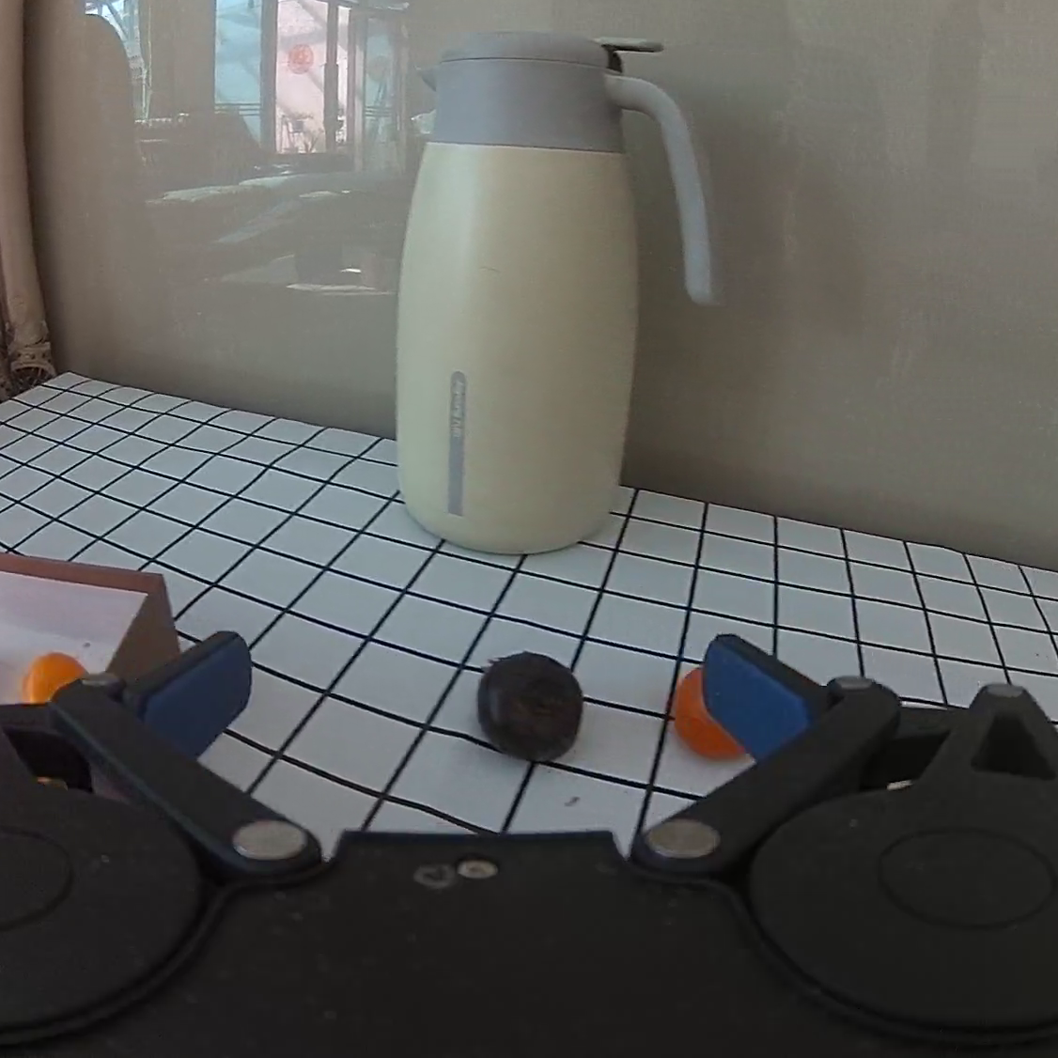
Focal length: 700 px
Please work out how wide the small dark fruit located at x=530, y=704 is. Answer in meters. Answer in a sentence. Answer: A gripper closing on the small dark fruit located at x=530, y=704 needs an opening of about 0.04 m.
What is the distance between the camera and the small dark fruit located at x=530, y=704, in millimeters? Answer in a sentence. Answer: The distance from the camera to the small dark fruit located at x=530, y=704 is 254 mm.
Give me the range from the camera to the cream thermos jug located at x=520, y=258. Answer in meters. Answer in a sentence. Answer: The cream thermos jug located at x=520, y=258 appears at a camera distance of 0.32 m.
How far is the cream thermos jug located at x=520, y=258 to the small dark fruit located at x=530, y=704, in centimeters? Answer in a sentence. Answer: distance from the cream thermos jug located at x=520, y=258 to the small dark fruit located at x=530, y=704 is roughly 20 cm
